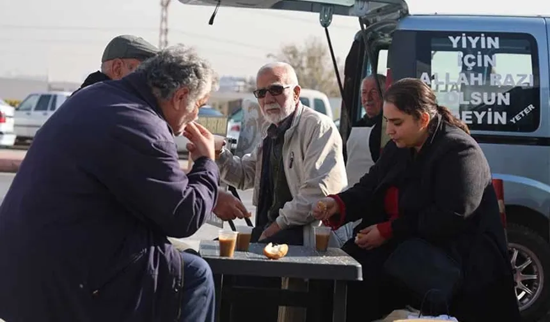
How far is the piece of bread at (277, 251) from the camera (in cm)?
330.1
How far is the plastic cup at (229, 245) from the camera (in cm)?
329.7
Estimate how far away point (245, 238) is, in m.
3.531
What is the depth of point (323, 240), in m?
3.594
